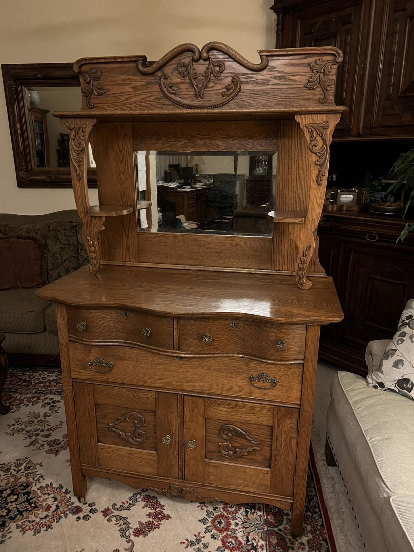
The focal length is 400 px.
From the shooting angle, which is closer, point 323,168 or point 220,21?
point 323,168

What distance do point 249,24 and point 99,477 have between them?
2.85 meters

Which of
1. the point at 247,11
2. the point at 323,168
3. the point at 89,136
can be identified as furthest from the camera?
the point at 247,11

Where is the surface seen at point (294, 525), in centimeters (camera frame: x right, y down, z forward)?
(34, 98, 157)

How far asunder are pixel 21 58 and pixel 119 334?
258cm

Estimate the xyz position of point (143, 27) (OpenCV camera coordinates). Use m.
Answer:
(-0.44, -1.74, 2.80)

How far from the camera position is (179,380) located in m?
1.52

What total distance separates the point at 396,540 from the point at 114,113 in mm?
1629

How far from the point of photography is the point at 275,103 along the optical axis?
150 centimetres

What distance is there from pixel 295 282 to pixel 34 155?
2509 millimetres

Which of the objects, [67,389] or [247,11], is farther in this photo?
[247,11]

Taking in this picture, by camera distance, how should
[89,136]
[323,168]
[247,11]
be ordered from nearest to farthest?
[323,168] → [89,136] → [247,11]

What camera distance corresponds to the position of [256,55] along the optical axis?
9.12 ft

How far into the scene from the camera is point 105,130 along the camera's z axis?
5.70 ft

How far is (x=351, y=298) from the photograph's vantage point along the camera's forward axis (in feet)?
8.54

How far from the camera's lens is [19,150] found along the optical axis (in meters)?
3.16

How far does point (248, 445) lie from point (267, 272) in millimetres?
702

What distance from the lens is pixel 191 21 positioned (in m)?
2.75

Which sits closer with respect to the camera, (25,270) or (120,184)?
(120,184)

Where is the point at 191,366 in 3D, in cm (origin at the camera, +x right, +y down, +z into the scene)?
(-6, 34, 150)

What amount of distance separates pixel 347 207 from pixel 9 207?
266 cm

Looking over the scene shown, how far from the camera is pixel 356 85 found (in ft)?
7.94

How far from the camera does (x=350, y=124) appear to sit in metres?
2.49
